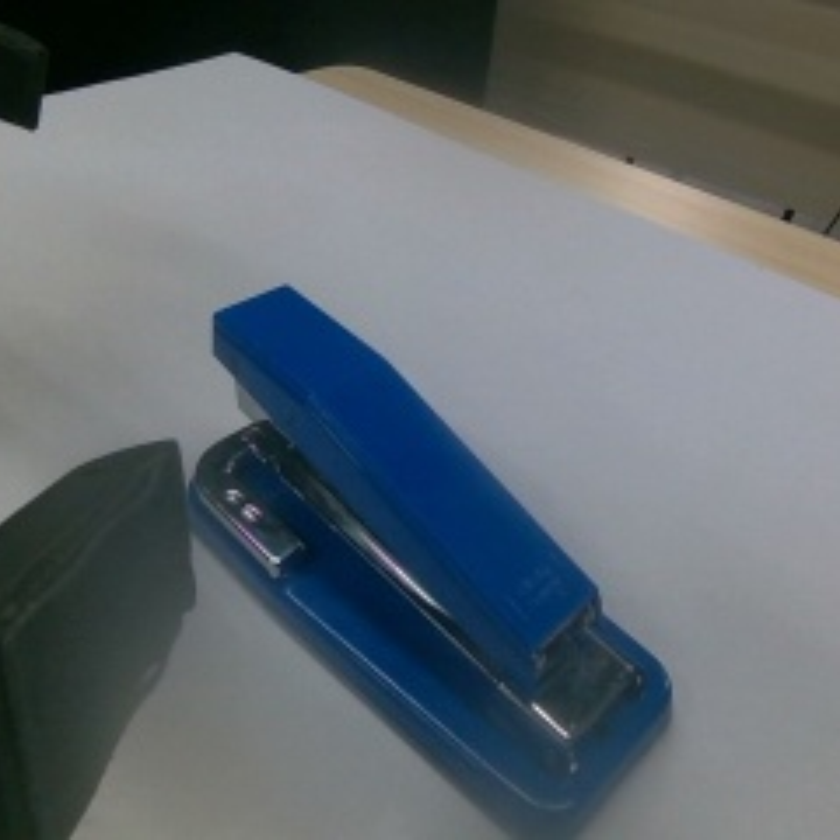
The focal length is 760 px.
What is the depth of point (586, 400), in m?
0.260
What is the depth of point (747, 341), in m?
0.293
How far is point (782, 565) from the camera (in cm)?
21.0
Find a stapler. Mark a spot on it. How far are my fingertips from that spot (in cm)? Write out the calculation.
Where the fingertips would meet: pixel (528, 463), depth ≈ 11.2 cm
Stapler: pixel (362, 523), depth ≈ 17.8 cm
Forward = object depth - fingertip depth = 17.8 - 11.2 = 6.6 cm
Right of the fingertips ≈ -3.3 cm
Down from the fingertips ≈ 1.8 cm
Distance = sqrt(forward^2 + right^2 + down^2) = sqrt(6.6^2 + (-3.3)^2 + 1.8^2) = 7.6 cm
